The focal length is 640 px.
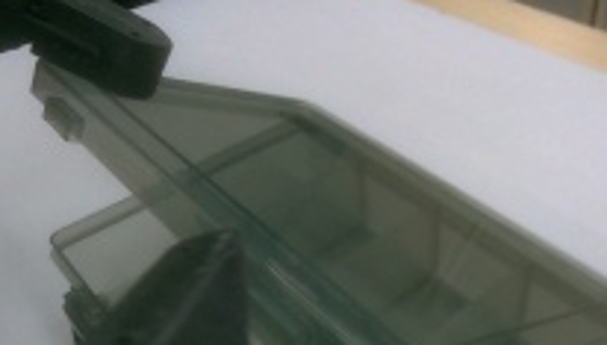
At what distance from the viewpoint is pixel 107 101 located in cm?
24.0

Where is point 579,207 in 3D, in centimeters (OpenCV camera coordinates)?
(14.0, 1.8, 31.2)

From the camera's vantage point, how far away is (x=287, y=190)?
0.919 ft

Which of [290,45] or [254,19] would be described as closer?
[290,45]

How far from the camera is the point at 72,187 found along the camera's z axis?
36.9 centimetres

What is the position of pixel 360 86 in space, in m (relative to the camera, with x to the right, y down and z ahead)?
(0.039, -0.056, 0.430)

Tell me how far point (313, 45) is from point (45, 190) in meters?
0.21

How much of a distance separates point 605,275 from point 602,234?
1.10 inches

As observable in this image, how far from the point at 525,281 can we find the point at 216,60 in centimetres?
30.7

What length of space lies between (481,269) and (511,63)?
0.23m

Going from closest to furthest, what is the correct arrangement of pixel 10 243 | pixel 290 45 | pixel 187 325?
pixel 187 325 < pixel 10 243 < pixel 290 45

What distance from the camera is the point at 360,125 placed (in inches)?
15.50

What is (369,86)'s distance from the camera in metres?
0.43

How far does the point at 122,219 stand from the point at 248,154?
6.1cm

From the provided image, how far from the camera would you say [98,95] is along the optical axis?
0.796ft

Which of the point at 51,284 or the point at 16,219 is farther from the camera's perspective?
the point at 16,219

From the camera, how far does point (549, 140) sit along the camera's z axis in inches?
14.19

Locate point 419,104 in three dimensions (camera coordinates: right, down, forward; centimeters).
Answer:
(7.5, -4.3, 40.6)

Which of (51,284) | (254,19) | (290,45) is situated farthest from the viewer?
(254,19)

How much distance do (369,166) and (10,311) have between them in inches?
6.81

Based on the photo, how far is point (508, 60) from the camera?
0.44 m

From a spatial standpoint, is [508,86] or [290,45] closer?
[508,86]

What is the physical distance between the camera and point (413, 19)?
1.658 ft
